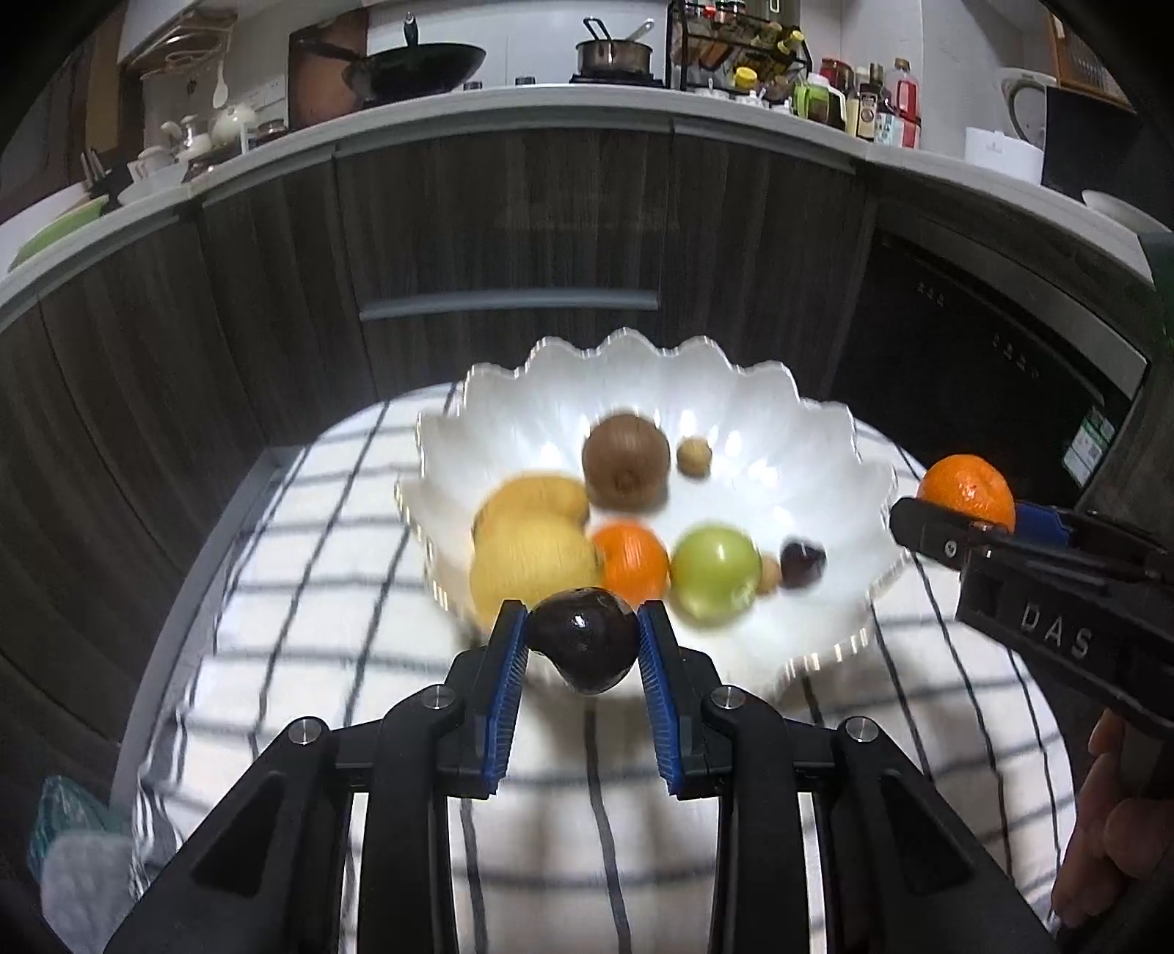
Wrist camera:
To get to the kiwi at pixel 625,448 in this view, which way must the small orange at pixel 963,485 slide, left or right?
left
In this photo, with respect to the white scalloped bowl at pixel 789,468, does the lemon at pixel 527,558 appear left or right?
left
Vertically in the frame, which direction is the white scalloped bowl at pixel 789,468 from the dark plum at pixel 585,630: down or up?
up
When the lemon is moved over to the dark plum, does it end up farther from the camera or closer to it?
closer
